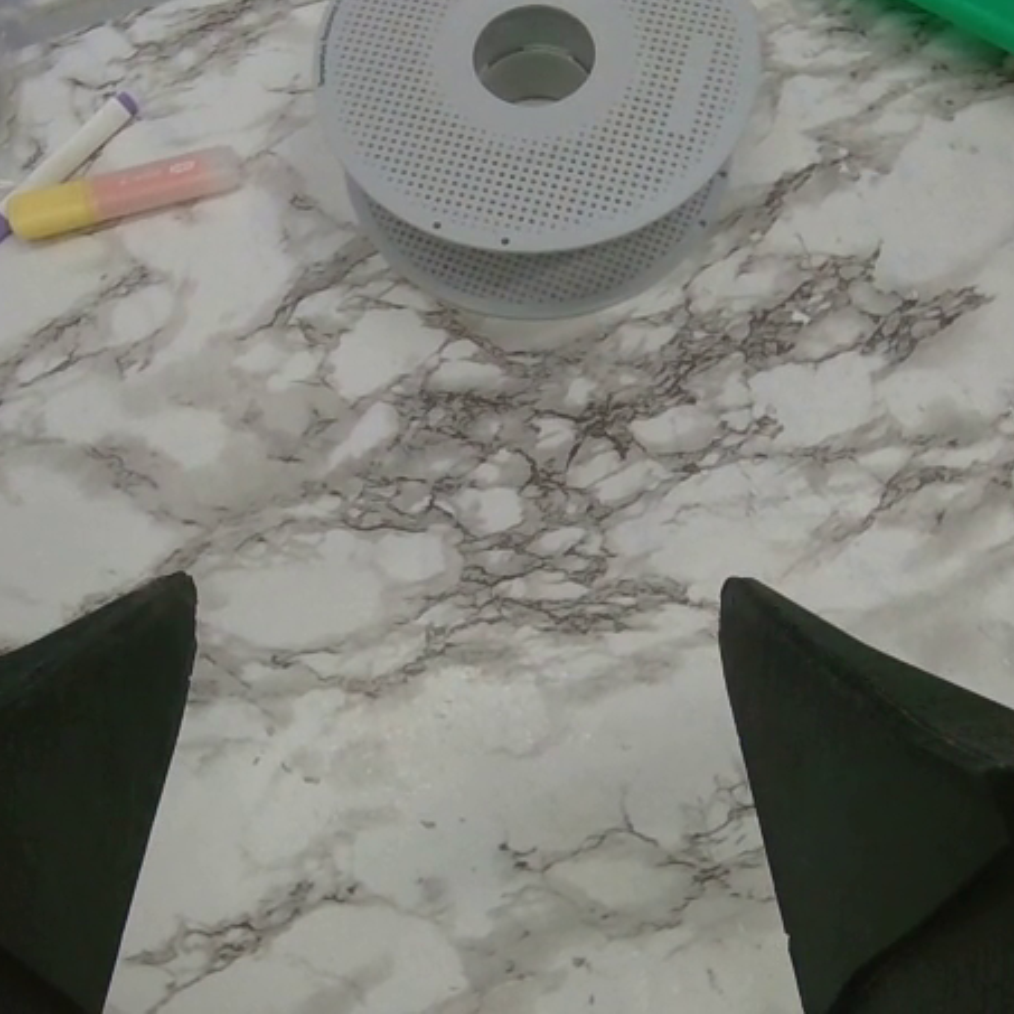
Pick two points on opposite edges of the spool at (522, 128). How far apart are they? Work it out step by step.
Real size ≈ 18.1 cm
Endpoints: (325, 128), (744, 128)
Size in pixels = 744 − 325 = 419 px
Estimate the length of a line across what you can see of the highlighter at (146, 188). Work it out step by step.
Real size ≈ 11.9 cm
Endpoints: (9, 222), (238, 167)
Size in pixels = √((238 − 9)² + (222 − 167)²) = 236 px
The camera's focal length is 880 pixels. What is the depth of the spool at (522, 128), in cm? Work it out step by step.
Depth = focal length × real size ÷ size in pixels = 880 × 18.1 ÷ 419 = 38.0 cm
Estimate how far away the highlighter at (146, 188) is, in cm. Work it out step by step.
Depth = focal length × real size ÷ size in pixels = 880 × 11.9 ÷ 236 = 44.4 cm
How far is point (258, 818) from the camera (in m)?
0.376
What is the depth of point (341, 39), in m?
0.396
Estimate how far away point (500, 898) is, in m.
0.362
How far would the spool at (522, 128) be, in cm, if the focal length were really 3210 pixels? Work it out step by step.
Depth = focal length × real size ÷ size in pixels = 3210 × 18.1 ÷ 419 = 138.7 cm
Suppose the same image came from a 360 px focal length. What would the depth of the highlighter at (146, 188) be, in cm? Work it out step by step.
Depth = focal length × real size ÷ size in pixels = 360 × 11.9 ÷ 236 = 18.2 cm
